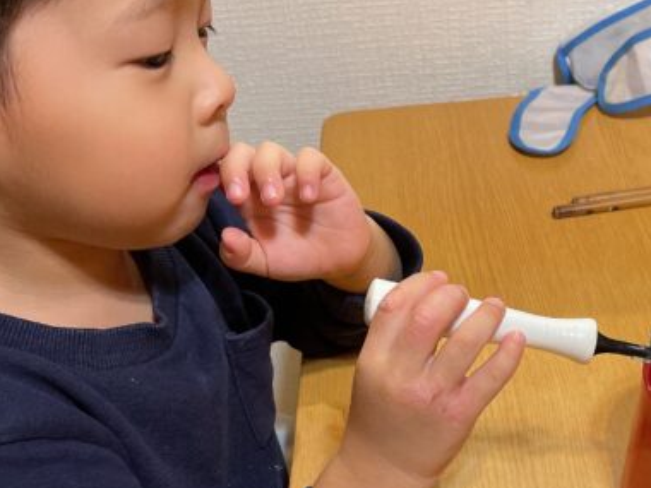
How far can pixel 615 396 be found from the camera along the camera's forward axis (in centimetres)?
69

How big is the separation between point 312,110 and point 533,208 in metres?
0.40

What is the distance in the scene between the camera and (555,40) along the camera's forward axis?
1137mm

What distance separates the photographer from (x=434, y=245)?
886mm

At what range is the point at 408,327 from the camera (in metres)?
0.54

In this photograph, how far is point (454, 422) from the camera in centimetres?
53

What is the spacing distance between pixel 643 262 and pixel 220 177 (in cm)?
41

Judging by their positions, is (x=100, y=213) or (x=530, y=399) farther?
(x=530, y=399)

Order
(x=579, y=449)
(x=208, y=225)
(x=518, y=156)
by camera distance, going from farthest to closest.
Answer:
(x=518, y=156) → (x=208, y=225) → (x=579, y=449)

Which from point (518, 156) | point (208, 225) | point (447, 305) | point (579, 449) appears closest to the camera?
point (447, 305)

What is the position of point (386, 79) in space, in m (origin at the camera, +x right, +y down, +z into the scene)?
(0.08, -0.21, 1.18)

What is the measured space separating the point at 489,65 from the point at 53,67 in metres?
0.75

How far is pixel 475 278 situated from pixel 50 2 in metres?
0.47

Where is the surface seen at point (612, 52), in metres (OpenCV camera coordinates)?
(0.35, -0.23, 1.07)

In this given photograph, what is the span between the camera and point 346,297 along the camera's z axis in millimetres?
779

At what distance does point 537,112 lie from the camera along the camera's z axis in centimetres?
105

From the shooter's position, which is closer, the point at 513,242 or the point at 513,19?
the point at 513,242

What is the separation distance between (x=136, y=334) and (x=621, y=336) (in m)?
0.40

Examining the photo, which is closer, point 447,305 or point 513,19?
point 447,305

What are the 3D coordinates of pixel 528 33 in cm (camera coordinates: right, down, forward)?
(26, -27, 113)

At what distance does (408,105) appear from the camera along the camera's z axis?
115cm

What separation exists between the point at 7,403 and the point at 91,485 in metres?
0.07

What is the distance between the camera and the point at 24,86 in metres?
0.52
